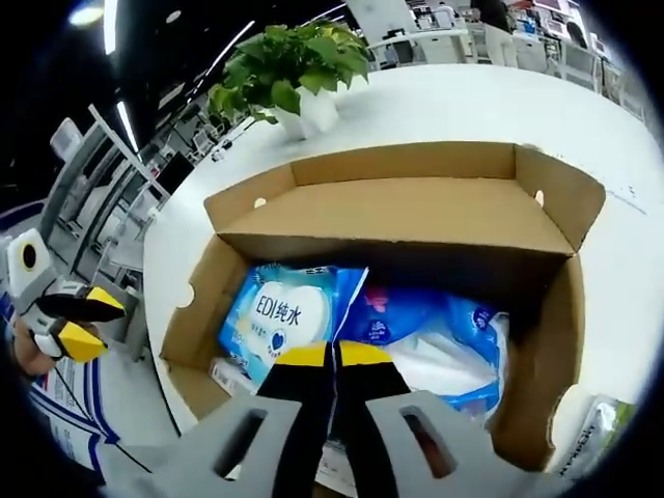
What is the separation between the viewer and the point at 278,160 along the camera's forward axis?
0.48 meters

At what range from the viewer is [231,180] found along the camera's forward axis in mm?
574

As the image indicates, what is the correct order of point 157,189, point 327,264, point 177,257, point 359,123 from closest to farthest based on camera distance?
point 327,264
point 359,123
point 177,257
point 157,189

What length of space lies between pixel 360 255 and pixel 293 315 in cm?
7.1

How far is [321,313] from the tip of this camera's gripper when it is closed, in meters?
0.03

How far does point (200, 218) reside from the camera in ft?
1.74

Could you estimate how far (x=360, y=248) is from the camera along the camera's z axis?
128 mm

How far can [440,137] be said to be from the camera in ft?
0.91

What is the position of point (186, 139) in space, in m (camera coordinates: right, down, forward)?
(-4.022, -2.894, 4.475)

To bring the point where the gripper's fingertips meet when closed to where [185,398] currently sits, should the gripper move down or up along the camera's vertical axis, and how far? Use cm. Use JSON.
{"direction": "down", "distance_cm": 6.3}

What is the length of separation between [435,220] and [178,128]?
678.7cm

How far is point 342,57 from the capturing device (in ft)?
0.99

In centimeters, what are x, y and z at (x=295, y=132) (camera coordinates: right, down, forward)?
(-9.3, -27.6, 48.0)

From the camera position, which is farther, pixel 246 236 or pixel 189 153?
pixel 189 153

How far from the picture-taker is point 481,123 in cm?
25.6

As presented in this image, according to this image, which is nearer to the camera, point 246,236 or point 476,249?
point 476,249

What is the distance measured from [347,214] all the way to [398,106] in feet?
1.29

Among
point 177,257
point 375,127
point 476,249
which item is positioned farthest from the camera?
point 177,257

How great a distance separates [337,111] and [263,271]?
50.9 cm

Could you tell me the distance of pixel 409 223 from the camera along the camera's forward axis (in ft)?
0.40

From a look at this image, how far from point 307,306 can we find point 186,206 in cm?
80.6

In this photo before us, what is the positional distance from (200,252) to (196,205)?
0.32 m

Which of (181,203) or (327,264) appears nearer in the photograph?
(327,264)

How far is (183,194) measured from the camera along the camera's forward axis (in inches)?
35.55

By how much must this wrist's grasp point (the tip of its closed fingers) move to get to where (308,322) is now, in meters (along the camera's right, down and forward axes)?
(-0.029, -0.002, 0.018)

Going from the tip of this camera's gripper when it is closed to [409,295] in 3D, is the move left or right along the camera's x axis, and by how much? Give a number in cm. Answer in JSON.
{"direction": "right", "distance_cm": 3.9}

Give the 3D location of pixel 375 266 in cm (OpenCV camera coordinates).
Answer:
(2.6, 1.3, 13.7)
